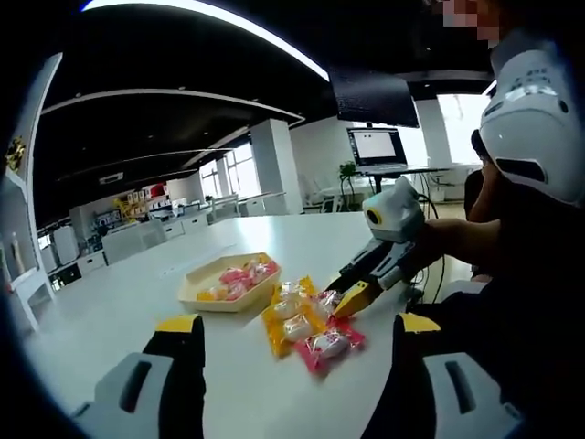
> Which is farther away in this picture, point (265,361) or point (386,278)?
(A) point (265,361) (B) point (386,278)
(B) point (386,278)
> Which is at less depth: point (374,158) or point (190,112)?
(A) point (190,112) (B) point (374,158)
(B) point (374,158)
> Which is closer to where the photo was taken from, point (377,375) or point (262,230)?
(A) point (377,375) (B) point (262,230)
(A) point (377,375)
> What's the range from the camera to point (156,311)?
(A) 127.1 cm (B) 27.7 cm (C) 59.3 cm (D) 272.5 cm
(B) 27.7 cm
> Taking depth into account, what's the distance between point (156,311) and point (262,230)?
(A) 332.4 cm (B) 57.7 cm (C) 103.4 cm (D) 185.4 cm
(B) 57.7 cm
